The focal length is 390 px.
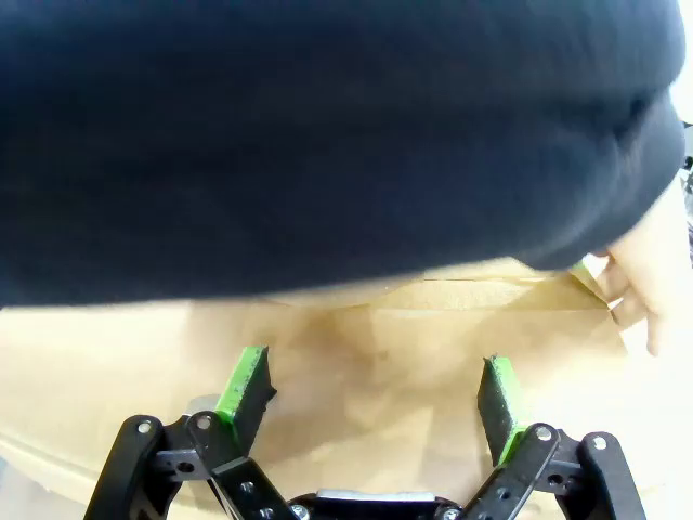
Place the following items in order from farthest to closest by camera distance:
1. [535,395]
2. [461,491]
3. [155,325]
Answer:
[155,325] > [535,395] > [461,491]

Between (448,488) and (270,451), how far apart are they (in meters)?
0.115

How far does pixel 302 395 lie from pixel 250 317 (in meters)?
0.082

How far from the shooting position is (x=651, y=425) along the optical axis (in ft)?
0.755

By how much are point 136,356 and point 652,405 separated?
424 millimetres

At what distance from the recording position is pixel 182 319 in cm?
30.1

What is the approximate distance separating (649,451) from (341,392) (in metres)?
0.248

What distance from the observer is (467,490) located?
209 mm

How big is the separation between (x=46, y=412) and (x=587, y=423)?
0.410 meters

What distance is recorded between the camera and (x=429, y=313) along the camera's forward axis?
1.031 feet

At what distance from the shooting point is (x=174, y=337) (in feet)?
0.945

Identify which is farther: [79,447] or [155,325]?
[155,325]

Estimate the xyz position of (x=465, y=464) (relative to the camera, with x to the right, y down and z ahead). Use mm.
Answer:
(76, 127, 222)

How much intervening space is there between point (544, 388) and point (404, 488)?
0.132 metres

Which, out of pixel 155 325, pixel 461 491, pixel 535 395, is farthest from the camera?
pixel 155 325

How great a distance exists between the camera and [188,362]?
0.273 m

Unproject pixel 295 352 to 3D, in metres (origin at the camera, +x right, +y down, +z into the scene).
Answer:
(-0.039, 0.064, 0.284)

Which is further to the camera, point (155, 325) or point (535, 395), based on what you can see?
point (155, 325)

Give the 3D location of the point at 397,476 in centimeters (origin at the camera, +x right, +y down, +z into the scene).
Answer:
(3.1, 13.0, 21.7)

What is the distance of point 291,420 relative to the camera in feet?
0.802

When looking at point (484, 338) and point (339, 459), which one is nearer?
point (339, 459)

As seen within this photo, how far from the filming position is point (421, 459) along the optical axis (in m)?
0.225

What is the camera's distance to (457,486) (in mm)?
211
